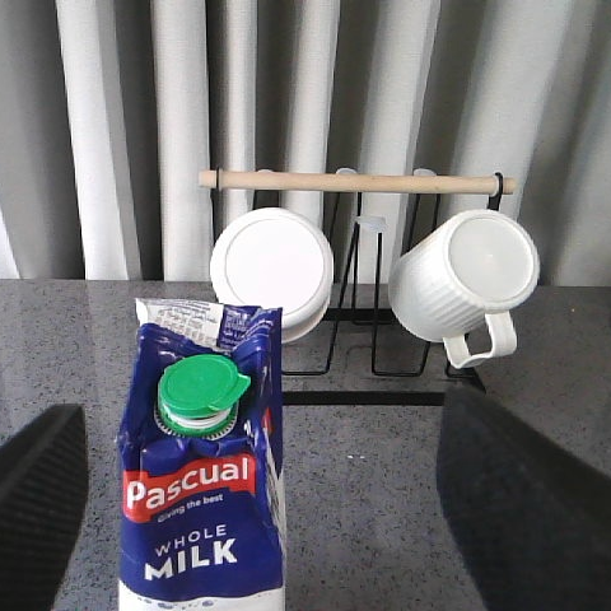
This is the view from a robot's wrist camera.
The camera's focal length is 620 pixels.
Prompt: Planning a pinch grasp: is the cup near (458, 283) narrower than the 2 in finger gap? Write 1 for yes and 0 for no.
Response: 0

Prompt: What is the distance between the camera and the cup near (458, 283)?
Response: 0.423 m.

